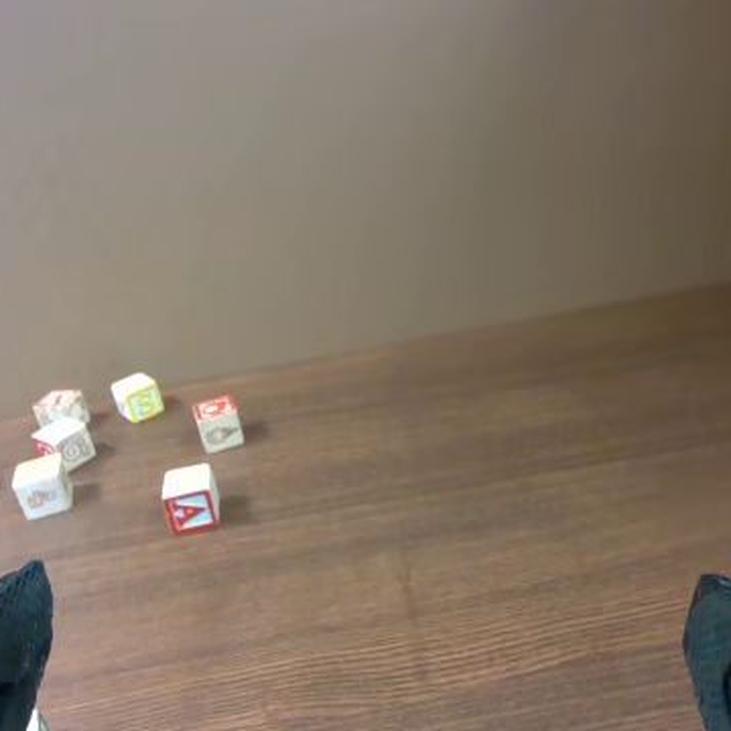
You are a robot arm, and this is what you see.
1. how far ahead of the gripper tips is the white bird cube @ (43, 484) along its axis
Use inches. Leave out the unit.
11.8
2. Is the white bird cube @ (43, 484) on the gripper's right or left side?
left
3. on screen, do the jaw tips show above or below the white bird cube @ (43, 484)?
below
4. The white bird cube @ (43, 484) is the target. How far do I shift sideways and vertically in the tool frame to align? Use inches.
left by 8.8, down by 7.5
